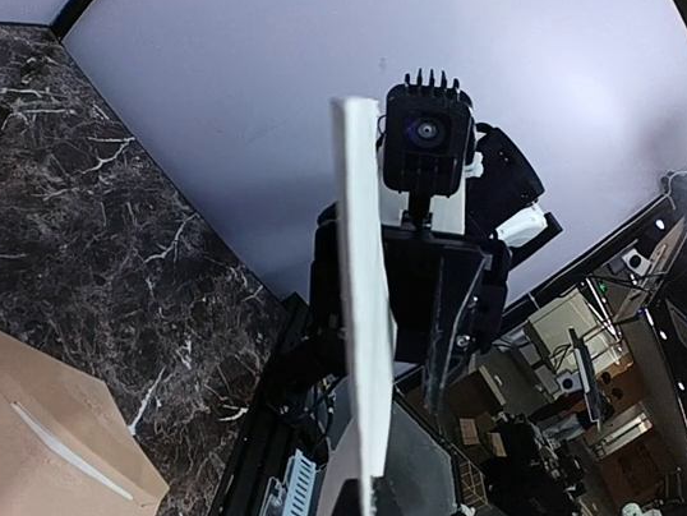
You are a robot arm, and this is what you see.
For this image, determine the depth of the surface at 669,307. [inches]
166.6 inches

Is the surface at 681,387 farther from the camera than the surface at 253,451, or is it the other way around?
the surface at 681,387

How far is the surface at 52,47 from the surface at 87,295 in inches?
19.7 inches

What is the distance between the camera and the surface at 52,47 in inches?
23.3 inches

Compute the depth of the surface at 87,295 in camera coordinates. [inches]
16.4 inches

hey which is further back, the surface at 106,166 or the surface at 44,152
the surface at 106,166

